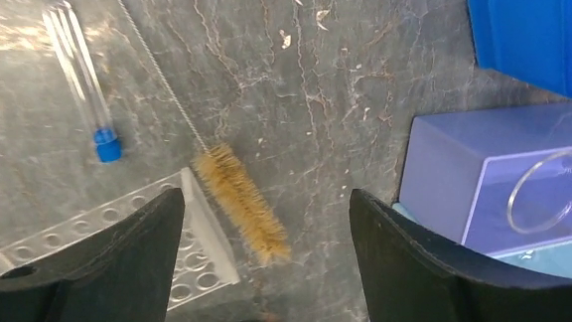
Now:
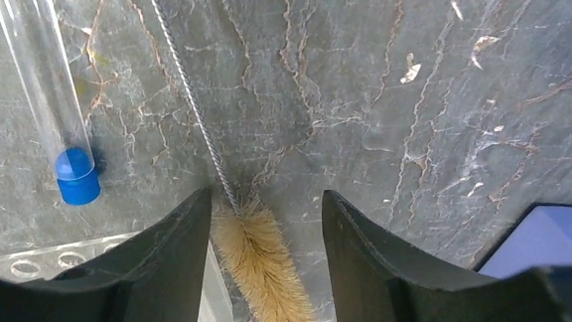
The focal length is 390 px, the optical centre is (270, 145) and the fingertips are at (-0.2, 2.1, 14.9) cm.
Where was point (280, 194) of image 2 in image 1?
[236, 141]
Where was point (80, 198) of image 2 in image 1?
[110, 156]
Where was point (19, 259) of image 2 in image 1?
[77, 220]
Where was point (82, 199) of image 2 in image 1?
[111, 157]
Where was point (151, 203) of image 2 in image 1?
[154, 163]
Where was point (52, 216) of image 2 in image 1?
[94, 185]
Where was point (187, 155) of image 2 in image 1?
[170, 122]
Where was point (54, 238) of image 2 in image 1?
[96, 202]
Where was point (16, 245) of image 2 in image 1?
[73, 213]
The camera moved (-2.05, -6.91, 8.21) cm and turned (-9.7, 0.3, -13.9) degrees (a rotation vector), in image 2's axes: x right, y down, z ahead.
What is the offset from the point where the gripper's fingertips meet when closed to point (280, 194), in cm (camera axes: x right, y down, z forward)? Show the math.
In image 1: (236, 141)
Lens distortion: small
With the camera's turn undone = (236, 141) rotated by (9.7, -0.3, 13.9) degrees = (243, 66)
Disparity in y = 66 - 194 = -128 px
Pixels from centre = 66 - 145 = -79 px
Depth = (focal length * move down - pixels from centre * move ahead) / disparity = (390 * (-6.91) - (-79) * 8.21) / (-128) = (-2694.9 - (-648.59)) / (-128) = -2046.31 / (-128) = 16.0 cm
Right of the camera = (x - centre x) * depth / focal length = (280 - 270) * 16.0 / 390 = 0.4 cm
Down from the camera = (y - centre y) * depth / focal length = (194 - 145) * 16.0 / 390 = 2.0 cm
Offset = (right, down, depth) - fingertips = (0.4, 2.0, 16.0) - (-0.2, 2.1, 14.9) = (0.6, -0.1, 1.1) cm
Between the fingers? maybe
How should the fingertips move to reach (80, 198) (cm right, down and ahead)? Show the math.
In image 1: (110, 156)
Lens distortion: small
With the camera's turn undone = (110, 156) rotated by (9.7, -0.3, 13.9) degrees = (115, 50)
Disparity in y = 50 - 198 = -148 px
Pixels from centre = 50 - 145 = -95 px
Depth = (focal length * move down - pixels from centre * move ahead) / disparity = (390 * (-6.91) - (-95) * 8.21) / (-148) = (-2694.9 - (-779.95)) / (-148) = -1914.95 / (-148) = 12.9 cm
Right of the camera = (x - centre x) * depth / focal length = (80 - 270) * 12.9 / 390 = -6.3 cm
Down from the camera = (y - centre y) * depth / focal length = (198 - 145) * 12.9 / 390 = 1.8 cm
Offset = (right, down, depth) - fingertips = (-6.3, 1.8, 12.9) - (-0.2, 2.1, 14.9) = (-6.1, -0.3, -2.0) cm
Between the fingers? no
